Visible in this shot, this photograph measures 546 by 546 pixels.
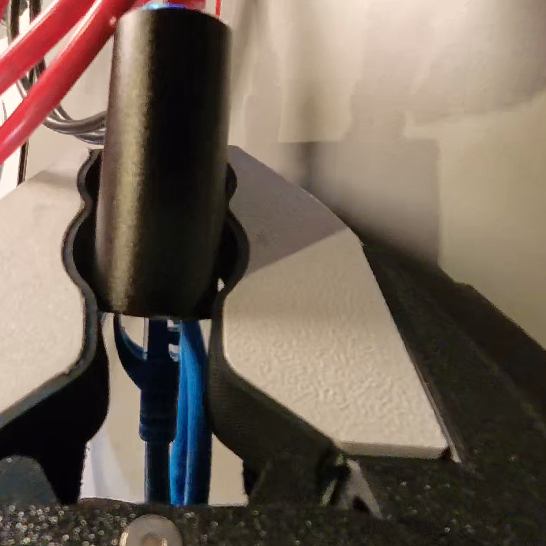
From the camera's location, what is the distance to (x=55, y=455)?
0.240ft

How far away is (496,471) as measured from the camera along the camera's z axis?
7.1 cm

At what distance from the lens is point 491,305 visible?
0.11m

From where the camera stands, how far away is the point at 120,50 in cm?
8.0

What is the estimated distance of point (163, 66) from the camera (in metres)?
0.08

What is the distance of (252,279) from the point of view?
89 millimetres

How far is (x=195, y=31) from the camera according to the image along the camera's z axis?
0.08m

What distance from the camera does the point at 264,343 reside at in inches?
3.12

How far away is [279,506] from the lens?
5.9 centimetres
